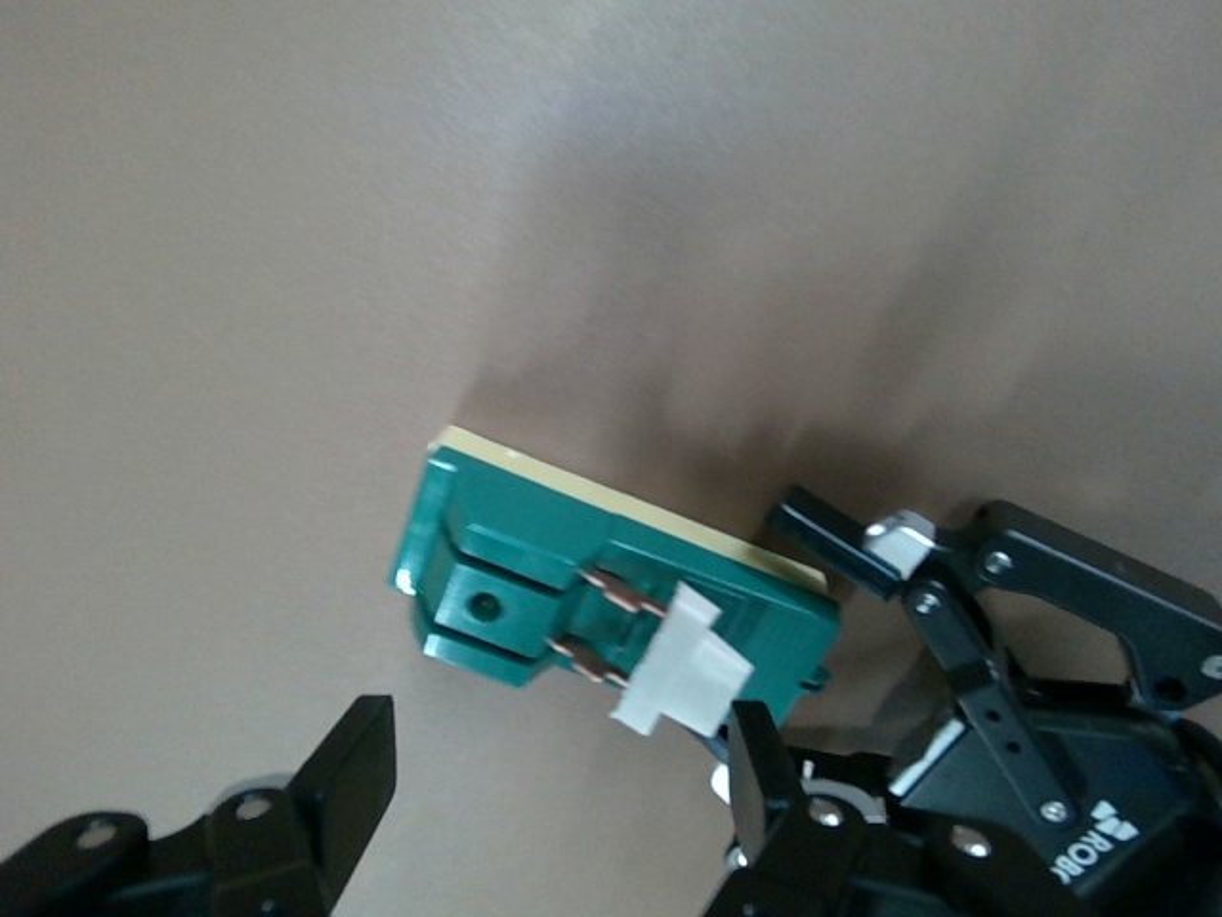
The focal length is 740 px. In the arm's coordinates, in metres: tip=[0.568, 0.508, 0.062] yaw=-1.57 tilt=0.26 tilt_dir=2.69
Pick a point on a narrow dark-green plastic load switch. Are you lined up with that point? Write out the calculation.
Narrow dark-green plastic load switch: pixel (537, 568)
Spot straight below the gripper: (586, 653)
Gap right in the image ≈ -0.011 m
Gap up in the image ≈ 0.026 m
Image right, in the arm's axes = (cos(yaw), sin(yaw)) = (cos(-1.57), sin(-1.57)) = (0.001, -1.000)
Image up, in the arm's axes = (-sin(yaw), cos(yaw)) = (1.000, 0.001)
Move = gap right × image right + gap up × image up = -0.011 × (0.001, -1.000) + 0.026 × (1.000, 0.001) = (0.026, 0.011) m
Target = tip + move = (0.568, 0.508) + (0.026, 0.011) = (0.594, 0.519) m
Length of the move = √(0.026² + 0.011²) = 0.028 m
Lined up (within 0.02 m)? 0.028 ≥ 0.02, so no
